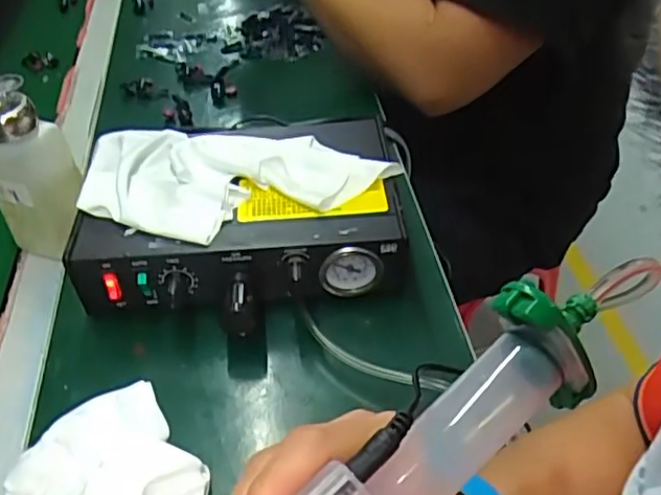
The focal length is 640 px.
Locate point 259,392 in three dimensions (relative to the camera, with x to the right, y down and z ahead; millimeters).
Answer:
(-47, 96, 415)

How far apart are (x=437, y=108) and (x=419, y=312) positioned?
255 mm

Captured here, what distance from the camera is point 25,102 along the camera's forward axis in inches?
17.67

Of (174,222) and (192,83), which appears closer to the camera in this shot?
(174,222)

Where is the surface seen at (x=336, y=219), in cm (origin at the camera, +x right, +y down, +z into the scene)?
(0.4, -1.9, 44.6)

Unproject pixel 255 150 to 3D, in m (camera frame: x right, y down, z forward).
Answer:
(-0.056, -0.072, 0.484)

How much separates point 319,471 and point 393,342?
292mm

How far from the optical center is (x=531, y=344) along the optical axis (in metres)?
0.21

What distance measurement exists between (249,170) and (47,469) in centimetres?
24.5

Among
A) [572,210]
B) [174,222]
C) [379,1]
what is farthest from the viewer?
[572,210]

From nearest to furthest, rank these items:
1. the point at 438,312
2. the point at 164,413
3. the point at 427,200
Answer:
1. the point at 164,413
2. the point at 438,312
3. the point at 427,200

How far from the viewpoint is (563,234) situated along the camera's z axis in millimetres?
930

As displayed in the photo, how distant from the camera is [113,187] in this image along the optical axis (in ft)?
1.55

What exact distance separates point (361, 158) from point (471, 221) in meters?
0.41

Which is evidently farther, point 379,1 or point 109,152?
point 379,1

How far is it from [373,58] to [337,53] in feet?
0.15

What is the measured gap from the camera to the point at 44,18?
88.3cm

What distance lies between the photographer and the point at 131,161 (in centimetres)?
48.9

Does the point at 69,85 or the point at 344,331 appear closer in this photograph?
the point at 344,331

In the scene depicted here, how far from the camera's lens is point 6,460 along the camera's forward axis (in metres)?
0.38

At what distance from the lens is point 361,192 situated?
470 millimetres

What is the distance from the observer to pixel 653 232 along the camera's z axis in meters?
0.97

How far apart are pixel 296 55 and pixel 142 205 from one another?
35.1 cm
